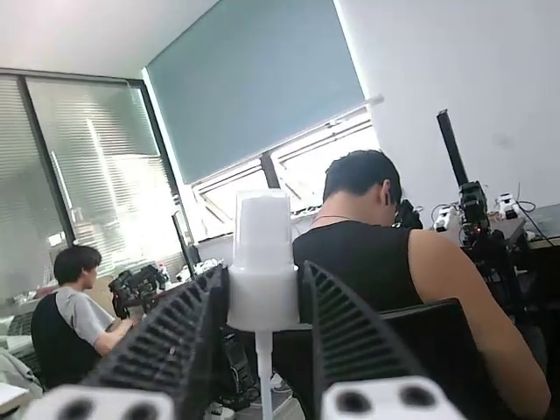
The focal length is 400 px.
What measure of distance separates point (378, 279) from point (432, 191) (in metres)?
1.632

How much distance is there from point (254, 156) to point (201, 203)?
2.464 ft

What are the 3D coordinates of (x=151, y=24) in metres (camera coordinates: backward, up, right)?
(-2.738, 1.248, -0.833)

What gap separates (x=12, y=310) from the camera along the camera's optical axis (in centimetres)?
254.9

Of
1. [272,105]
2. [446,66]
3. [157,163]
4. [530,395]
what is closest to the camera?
[530,395]

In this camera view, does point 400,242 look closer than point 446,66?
Yes

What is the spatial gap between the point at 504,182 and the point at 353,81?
93.2 cm

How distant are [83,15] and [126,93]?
32.92 inches

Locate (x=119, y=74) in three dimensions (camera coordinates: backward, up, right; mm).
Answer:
(-3231, 1069, -1246)

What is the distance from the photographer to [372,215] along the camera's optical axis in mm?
793

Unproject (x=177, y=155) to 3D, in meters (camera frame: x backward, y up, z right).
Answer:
(-3.283, 0.425, -0.795)

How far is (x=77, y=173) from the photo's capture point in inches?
118.15

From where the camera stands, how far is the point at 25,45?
2654 mm

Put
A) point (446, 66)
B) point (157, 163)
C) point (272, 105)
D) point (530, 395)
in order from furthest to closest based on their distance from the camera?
point (157, 163) → point (272, 105) → point (446, 66) → point (530, 395)

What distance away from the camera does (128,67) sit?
316.1cm

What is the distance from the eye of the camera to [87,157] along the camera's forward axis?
305.7 centimetres

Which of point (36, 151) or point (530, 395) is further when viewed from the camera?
point (36, 151)

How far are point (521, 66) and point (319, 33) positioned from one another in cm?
105.0

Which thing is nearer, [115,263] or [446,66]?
[446,66]

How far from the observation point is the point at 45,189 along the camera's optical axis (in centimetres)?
281.7

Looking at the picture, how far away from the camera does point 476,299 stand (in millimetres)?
594

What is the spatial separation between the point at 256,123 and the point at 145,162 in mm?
1122

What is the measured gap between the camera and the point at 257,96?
265.6 cm
